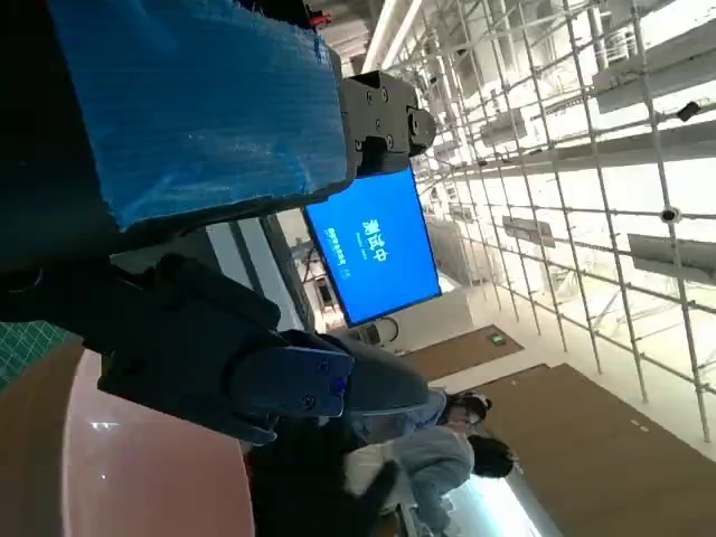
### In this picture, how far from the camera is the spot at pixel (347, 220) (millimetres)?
about 1193 mm

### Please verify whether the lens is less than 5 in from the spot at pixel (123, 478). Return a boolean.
false

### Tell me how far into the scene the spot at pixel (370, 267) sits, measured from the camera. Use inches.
about 50.2 in

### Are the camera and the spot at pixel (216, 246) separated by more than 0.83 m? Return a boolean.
true

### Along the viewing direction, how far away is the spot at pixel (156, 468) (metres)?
about 0.301 m

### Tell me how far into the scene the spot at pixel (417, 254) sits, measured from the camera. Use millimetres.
about 1293 mm

